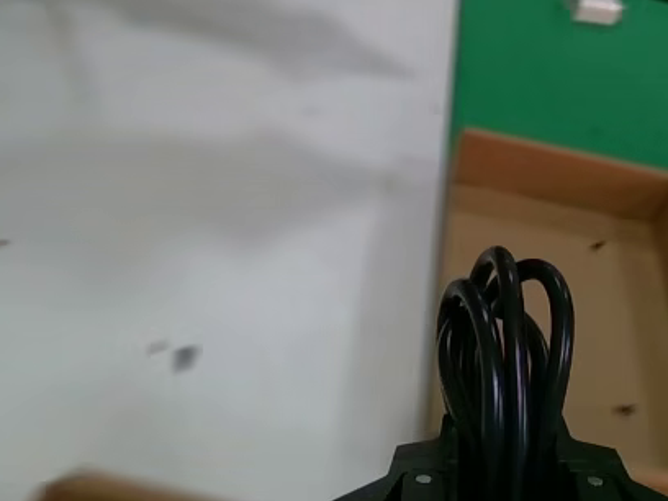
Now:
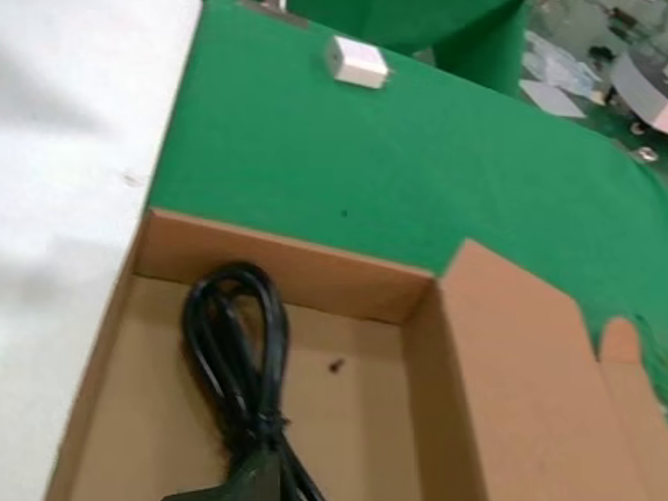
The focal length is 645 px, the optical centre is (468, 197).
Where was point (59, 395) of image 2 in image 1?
[416, 255]
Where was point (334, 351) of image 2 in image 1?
[597, 235]
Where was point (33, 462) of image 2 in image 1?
[409, 295]
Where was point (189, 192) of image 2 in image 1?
[475, 118]
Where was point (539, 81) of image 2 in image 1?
out of view
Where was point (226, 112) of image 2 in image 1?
[492, 55]
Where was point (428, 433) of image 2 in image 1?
out of view
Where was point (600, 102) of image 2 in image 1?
out of view
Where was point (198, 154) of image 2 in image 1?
[477, 90]
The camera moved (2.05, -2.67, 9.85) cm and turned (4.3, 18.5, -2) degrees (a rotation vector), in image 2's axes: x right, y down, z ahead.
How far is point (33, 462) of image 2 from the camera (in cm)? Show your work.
Same point in image 1: (409, 295)
Lens distortion: too large to triangulate
Estimated depth ≈ 27.8 cm
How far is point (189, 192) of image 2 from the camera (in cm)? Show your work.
Same point in image 1: (475, 118)
Lens distortion: small
Corrected for the turn = (475, 118) rotated by (-4.3, -18.5, 2) degrees = (263, 161)
Disparity in x = 263 - 189 = 74 px
Pixels from centre = 263 - 468 = -205 px
Depth = (focal length * move right - pixels from centre * move ahead) / disparity = (645 * 2.05 - (-205) * 9.85) / 74 = (1322.25 - (-2019.25)) / 74 = 3341.5 / 74 = 45.2 cm
